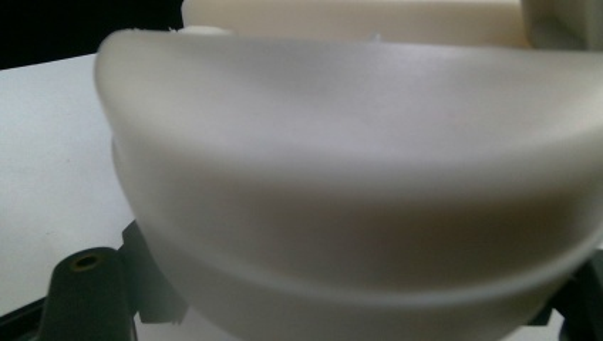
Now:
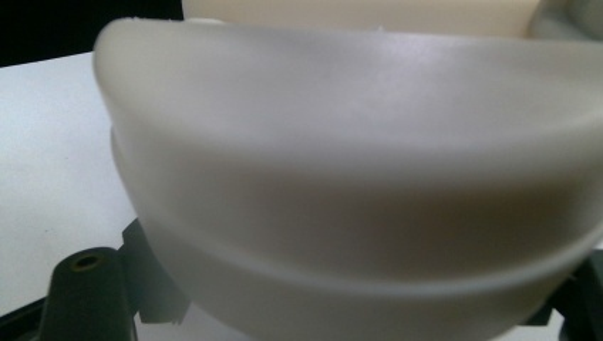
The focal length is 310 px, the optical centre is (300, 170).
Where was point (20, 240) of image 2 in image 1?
[21, 242]
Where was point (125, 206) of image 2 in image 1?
[125, 209]
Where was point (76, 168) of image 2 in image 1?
[77, 170]
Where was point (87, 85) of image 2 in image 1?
[88, 88]
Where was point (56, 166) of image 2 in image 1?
[57, 169]
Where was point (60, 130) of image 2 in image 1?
[61, 132]
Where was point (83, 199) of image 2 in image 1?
[84, 202]
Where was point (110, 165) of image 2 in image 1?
[110, 168]
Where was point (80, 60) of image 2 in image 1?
[82, 61]
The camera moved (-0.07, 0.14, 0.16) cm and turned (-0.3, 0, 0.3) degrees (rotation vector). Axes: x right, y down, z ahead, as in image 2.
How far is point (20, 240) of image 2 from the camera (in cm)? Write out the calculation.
Same point in image 1: (21, 242)
Lens distortion: small
Without the rotation = (21, 242) rotated by (0.3, 0, -0.3) degrees = (22, 242)
Shift in x = 22 - 20 = 2 px, too small to triangulate
Depth ~ 15.1 cm
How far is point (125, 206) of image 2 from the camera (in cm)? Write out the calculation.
Same point in image 1: (125, 209)
Lens distortion: small
Without the rotation = (125, 209) rotated by (0.3, 0, -0.3) degrees = (125, 208)
Shift in y = 208 - 206 = 2 px, too small to triangulate
Depth ~ 17.2 cm
